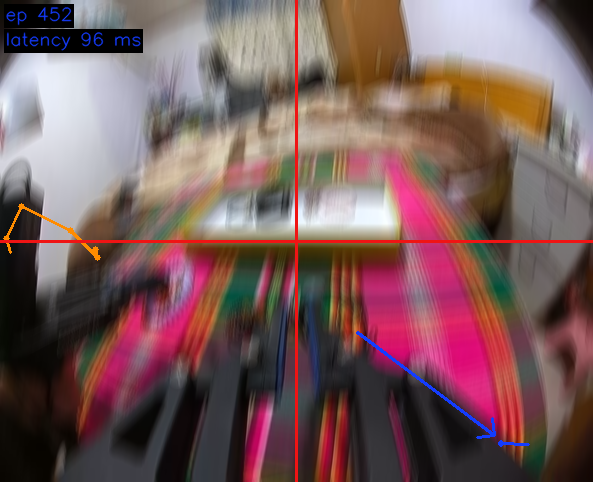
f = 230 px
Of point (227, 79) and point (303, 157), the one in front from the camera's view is point (303, 157).
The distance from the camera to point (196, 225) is 32.7 cm.
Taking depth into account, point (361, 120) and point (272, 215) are 96.9 cm apart.
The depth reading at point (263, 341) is 8.5 cm.
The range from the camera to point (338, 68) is 183.9 cm.
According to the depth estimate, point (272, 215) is 32.3 cm from the camera.
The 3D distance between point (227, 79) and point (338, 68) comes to 128.9 cm.
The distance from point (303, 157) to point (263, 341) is 67.9 cm.
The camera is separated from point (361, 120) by 98.8 cm.
